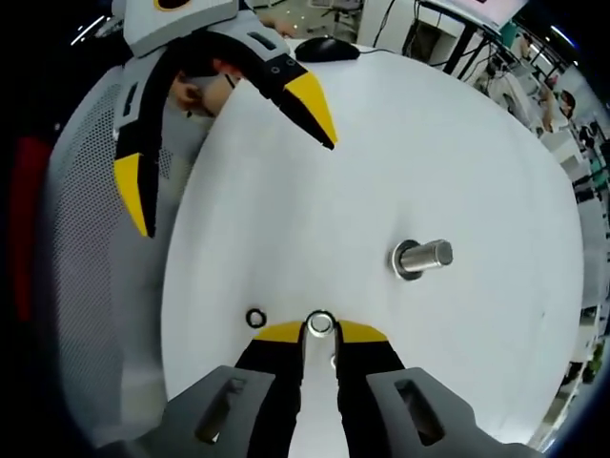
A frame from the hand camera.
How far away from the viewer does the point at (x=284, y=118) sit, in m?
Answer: around 0.210 metres
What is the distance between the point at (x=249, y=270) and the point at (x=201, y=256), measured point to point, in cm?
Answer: around 5.2 centimetres
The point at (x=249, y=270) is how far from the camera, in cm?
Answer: around 17.3 centimetres
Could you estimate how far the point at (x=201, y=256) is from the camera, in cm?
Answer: around 17.5 centimetres
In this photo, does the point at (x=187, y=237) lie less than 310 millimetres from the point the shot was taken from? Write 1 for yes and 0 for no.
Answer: 1
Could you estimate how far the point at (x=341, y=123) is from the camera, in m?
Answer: around 0.208 metres
